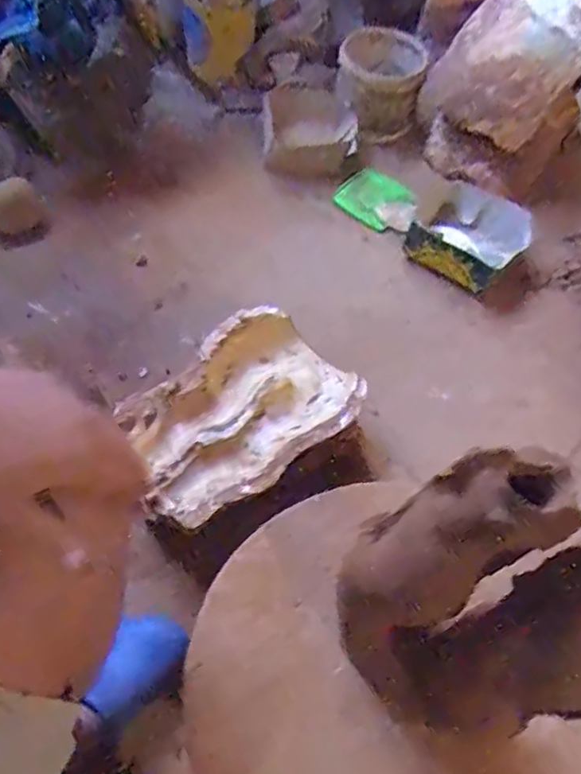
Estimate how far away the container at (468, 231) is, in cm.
117.4
